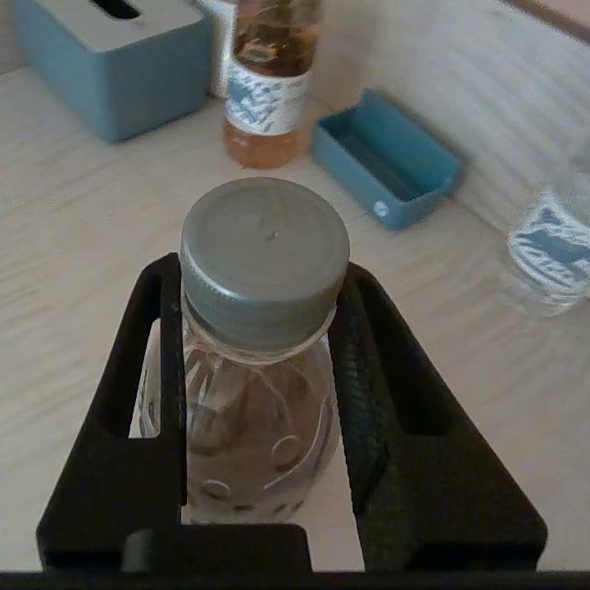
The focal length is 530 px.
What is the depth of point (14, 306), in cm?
36.5
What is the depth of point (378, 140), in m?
0.447
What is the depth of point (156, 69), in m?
0.433
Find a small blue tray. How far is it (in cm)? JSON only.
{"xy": [385, 160], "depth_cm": 44.6}
